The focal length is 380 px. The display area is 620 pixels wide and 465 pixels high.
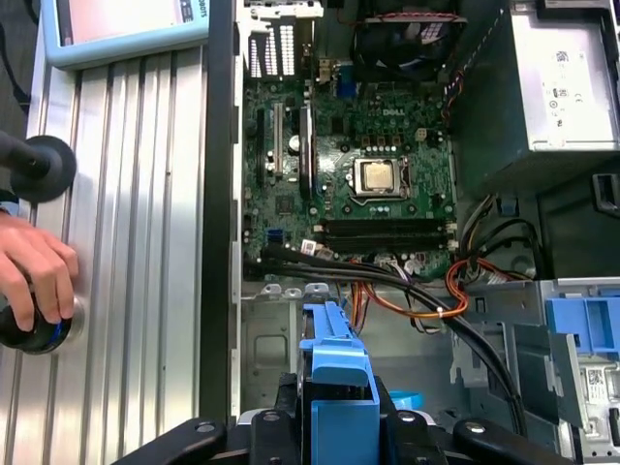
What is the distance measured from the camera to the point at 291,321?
0.420 m

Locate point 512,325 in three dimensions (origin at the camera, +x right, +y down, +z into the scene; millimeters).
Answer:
(173, 76, 324)

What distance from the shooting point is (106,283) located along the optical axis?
43.9 centimetres

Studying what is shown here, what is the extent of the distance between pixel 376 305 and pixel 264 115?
25.9 centimetres

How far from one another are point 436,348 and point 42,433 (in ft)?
1.446

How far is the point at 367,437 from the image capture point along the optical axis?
0.112 metres

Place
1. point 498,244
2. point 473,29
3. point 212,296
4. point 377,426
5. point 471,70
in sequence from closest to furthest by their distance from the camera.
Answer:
1. point 377,426
2. point 212,296
3. point 473,29
4. point 471,70
5. point 498,244

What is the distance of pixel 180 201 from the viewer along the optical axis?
1.499 feet

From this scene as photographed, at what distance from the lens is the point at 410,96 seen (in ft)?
1.534

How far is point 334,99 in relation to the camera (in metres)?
0.466

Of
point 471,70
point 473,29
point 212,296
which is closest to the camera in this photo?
point 212,296

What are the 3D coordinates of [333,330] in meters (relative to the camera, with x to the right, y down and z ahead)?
(0.009, 0.035, 0.143)

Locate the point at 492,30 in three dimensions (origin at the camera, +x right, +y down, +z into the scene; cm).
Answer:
(17.5, -19.8, 36.3)

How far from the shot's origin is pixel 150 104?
1.563 ft

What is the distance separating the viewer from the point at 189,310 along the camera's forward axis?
1.430 ft

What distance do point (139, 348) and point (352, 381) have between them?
1.255 feet

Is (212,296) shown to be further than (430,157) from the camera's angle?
No

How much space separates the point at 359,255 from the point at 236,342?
19.9 cm

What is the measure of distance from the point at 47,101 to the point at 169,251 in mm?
252

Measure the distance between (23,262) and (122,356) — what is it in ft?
0.464

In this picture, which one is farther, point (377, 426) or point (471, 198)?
point (471, 198)

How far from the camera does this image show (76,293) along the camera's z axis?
0.436m

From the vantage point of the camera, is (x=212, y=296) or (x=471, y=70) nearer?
(x=212, y=296)
